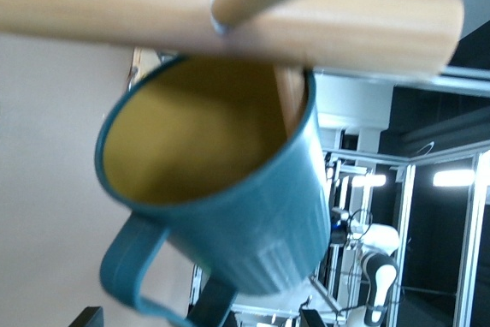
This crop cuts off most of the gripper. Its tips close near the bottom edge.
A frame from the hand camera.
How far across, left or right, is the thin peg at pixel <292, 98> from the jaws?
right by 3.3 cm

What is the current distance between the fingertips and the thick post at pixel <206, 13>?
13.2 cm

